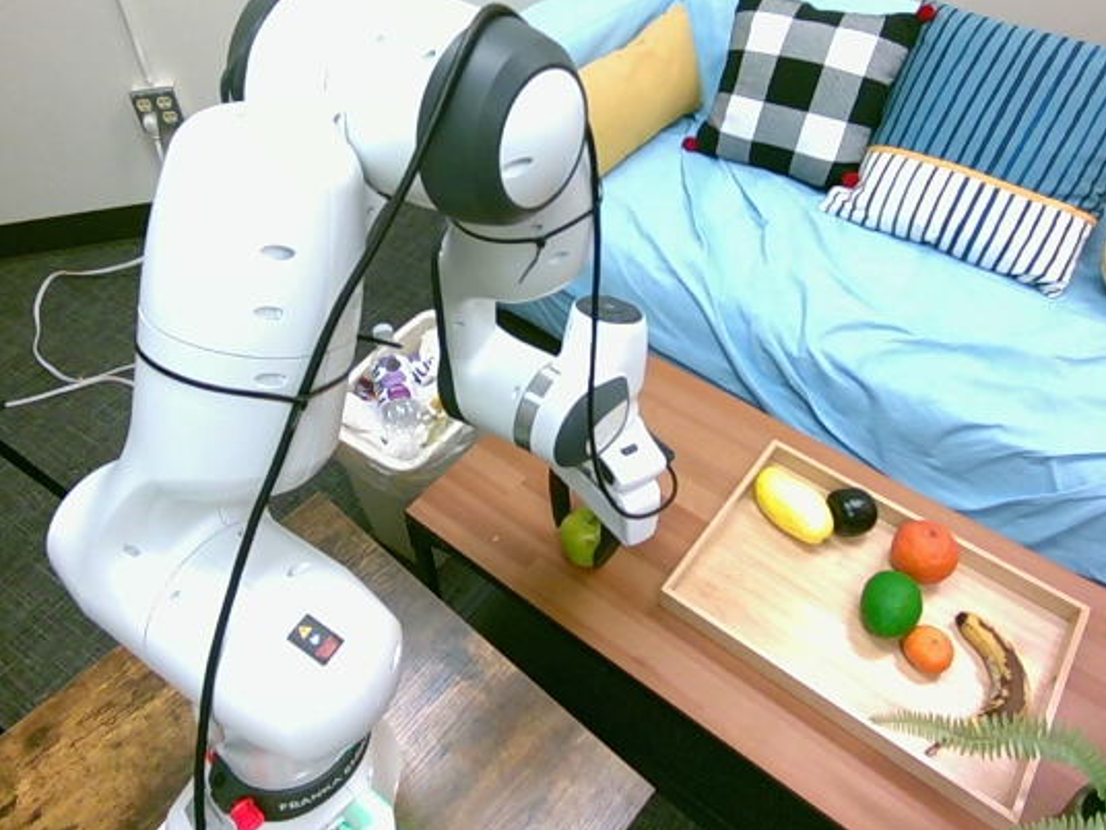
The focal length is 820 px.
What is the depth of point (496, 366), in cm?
77.7
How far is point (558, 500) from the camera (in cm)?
101.3
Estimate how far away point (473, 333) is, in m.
0.738
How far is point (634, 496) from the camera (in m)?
0.851
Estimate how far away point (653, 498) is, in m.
0.864
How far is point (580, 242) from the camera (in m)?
0.573
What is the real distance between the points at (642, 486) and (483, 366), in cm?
22.0
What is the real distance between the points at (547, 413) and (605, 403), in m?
0.054
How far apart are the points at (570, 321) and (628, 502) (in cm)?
20.0
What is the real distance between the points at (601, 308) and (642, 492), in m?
0.204
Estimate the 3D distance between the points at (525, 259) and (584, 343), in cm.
21.7
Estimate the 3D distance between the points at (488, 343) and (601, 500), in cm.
24.1
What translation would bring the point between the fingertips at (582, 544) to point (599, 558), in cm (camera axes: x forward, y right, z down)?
-5.0, 1.6, 0.7
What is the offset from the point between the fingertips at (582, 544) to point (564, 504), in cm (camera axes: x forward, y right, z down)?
0.4, -2.3, -4.8
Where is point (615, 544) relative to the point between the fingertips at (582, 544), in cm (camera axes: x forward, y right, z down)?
-6.6, 3.4, -1.4
